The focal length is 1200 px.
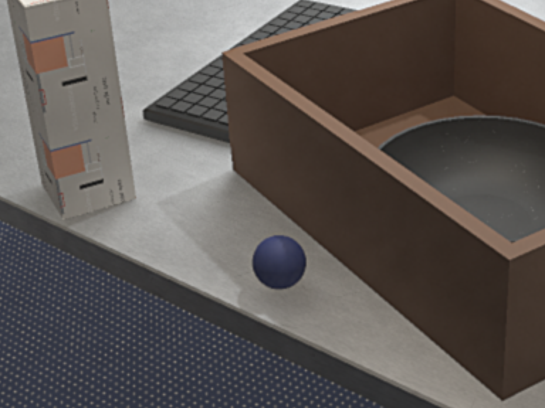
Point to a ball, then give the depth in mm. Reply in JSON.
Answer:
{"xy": [278, 262], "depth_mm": 922}

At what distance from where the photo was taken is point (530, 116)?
43.26 inches

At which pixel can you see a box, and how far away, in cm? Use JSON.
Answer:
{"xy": [71, 87], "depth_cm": 99.4}

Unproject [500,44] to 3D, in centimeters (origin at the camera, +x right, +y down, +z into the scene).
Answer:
(21.0, -14.7, 110.2)

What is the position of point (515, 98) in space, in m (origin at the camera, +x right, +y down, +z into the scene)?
(0.226, -0.098, 1.108)

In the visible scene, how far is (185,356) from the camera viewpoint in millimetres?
2124

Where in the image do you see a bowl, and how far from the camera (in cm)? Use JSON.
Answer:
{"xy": [503, 170], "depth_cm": 104.7}

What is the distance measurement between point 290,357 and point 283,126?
0.632 ft

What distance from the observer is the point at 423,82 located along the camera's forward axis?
3.823ft

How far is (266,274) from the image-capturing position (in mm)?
927

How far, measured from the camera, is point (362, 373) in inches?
34.18

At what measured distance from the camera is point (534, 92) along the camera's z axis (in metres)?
1.08

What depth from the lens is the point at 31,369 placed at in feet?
6.96

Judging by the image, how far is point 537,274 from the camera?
0.78 meters
